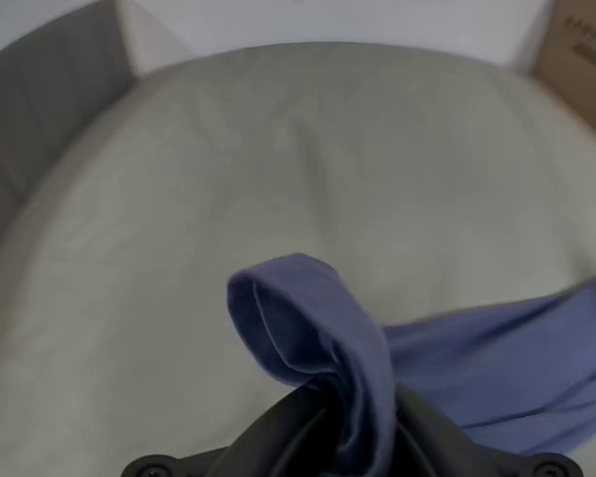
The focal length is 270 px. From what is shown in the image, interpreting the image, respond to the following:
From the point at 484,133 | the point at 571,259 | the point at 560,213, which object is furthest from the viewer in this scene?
the point at 484,133

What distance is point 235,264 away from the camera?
0.27m

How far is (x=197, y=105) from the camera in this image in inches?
20.76

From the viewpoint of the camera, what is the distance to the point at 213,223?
308mm

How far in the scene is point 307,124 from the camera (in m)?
0.43

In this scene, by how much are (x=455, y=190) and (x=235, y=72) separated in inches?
24.99

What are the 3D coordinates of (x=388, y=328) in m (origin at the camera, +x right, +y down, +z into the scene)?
(0.077, 0.078, 0.220)

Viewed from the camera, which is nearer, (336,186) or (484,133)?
(336,186)

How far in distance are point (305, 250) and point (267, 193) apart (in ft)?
0.32

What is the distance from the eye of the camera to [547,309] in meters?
0.20

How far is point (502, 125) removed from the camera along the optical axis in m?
0.45

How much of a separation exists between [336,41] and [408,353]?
0.95 meters

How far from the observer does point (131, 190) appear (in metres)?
0.37

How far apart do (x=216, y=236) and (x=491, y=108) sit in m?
0.66

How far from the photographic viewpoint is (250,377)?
20.6 centimetres

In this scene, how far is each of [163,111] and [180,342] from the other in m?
0.53

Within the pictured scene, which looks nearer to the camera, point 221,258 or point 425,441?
point 425,441

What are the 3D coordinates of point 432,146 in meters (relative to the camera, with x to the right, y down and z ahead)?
(0.207, -0.150, 0.384)

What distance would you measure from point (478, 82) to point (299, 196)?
74.4cm

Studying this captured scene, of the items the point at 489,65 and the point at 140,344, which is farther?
the point at 489,65

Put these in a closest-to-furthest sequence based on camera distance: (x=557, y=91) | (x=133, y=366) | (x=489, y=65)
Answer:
1. (x=133, y=366)
2. (x=557, y=91)
3. (x=489, y=65)

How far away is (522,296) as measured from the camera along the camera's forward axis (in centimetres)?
22.2

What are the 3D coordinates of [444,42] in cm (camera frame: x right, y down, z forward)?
(46.9, -70.5, 70.9)
